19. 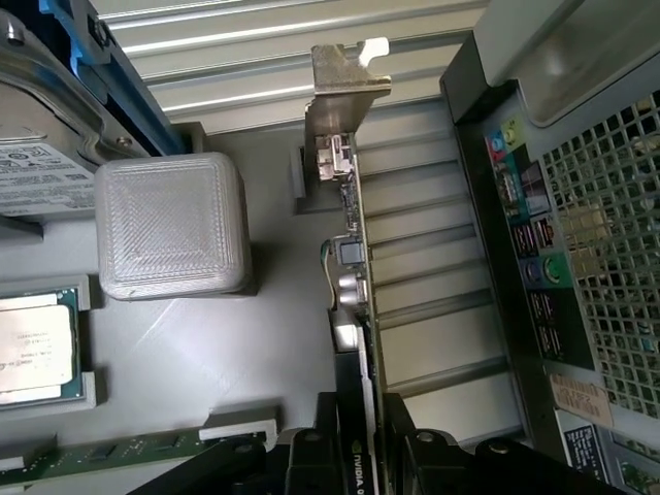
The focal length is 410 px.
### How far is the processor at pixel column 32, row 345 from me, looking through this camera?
about 7.5 in

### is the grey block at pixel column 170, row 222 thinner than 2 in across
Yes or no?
yes

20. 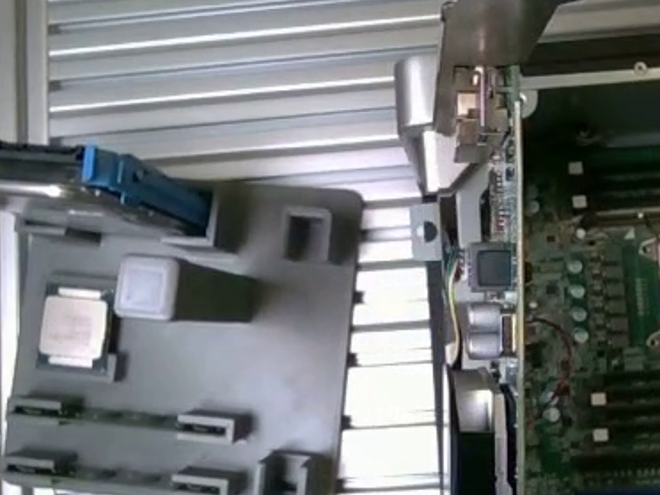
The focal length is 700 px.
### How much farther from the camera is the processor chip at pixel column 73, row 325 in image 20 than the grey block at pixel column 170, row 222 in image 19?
14.3 in

